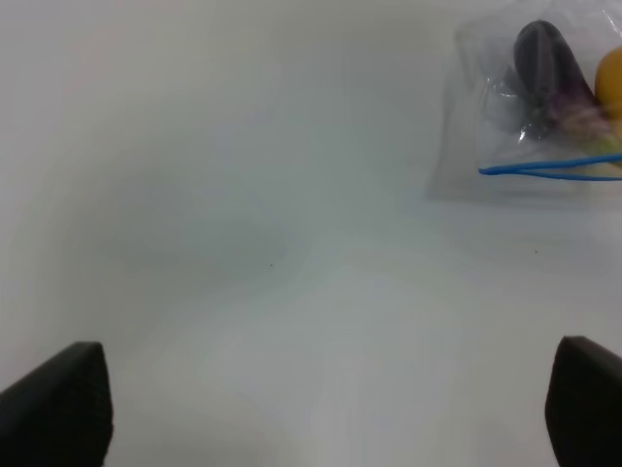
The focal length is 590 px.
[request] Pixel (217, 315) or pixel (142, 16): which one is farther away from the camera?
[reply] Probably pixel (142, 16).
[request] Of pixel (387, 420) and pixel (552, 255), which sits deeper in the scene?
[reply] My answer is pixel (552, 255).
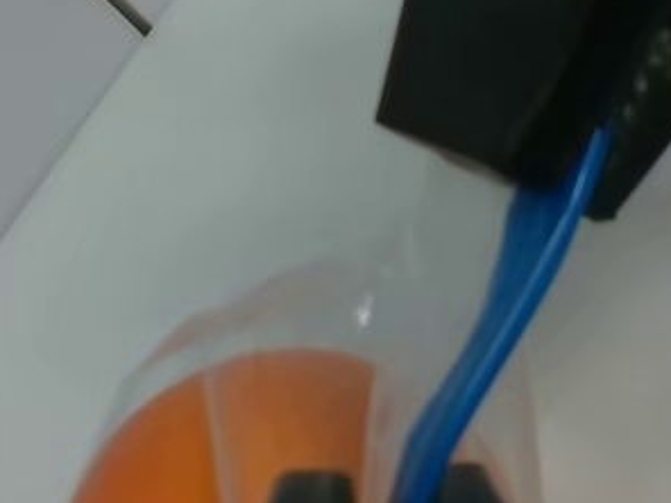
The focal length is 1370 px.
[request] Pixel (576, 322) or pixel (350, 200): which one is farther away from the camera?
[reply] Probably pixel (350, 200).
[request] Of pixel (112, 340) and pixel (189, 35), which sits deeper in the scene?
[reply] My answer is pixel (189, 35).
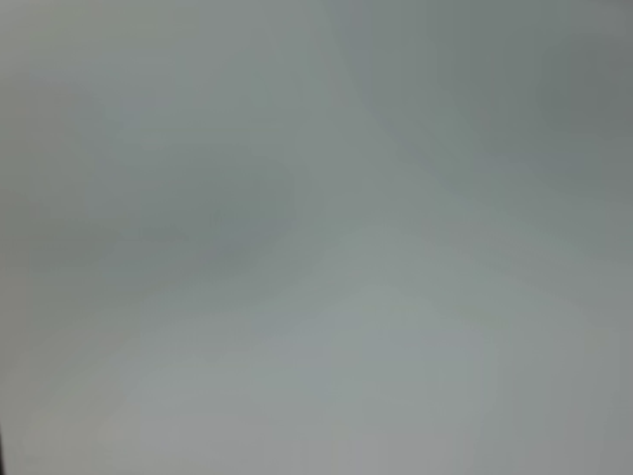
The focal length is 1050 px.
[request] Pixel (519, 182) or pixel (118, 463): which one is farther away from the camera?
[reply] Probably pixel (519, 182).
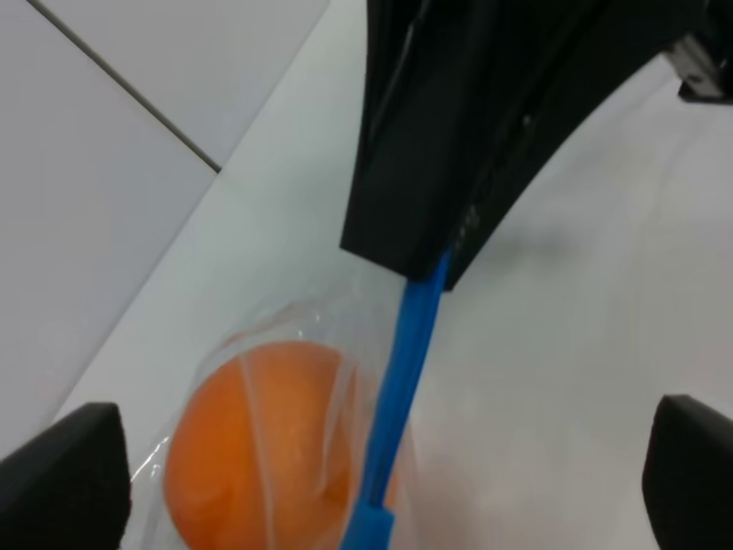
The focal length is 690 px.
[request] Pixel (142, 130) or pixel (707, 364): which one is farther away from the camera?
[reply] Probably pixel (142, 130).
